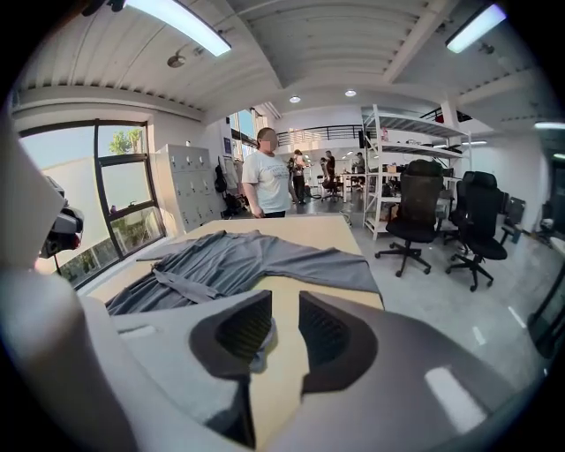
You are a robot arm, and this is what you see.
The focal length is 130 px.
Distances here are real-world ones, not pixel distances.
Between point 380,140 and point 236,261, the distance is 2.15 metres.
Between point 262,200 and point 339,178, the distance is 3.23 metres.
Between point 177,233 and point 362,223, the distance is 3.40 metres.
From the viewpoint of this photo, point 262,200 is 1.26 metres away.
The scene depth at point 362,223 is 2.42 metres.
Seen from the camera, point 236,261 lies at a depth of 0.41 metres.
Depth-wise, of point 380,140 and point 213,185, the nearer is point 380,140.
